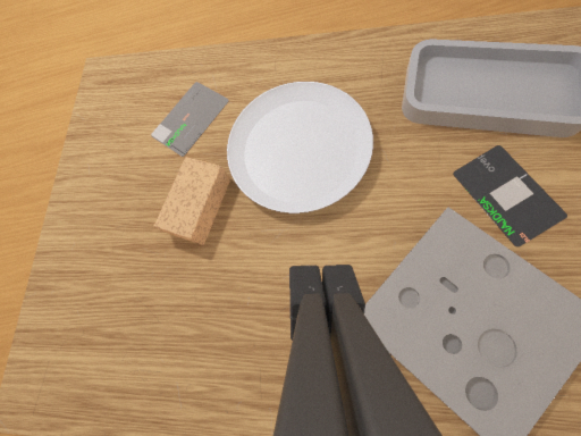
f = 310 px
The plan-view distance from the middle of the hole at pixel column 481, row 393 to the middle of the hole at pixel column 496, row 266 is 10.0cm.
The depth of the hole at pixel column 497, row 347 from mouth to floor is 0.3cm.
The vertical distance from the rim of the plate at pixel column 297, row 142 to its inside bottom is 1.3cm.
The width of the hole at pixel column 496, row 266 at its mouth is 2.1cm.
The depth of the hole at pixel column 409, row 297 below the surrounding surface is 0.4cm.
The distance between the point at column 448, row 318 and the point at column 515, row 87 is 23.4cm.
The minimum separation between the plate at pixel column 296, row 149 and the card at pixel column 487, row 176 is 8.0cm.
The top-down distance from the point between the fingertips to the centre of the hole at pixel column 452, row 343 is 9.9cm.
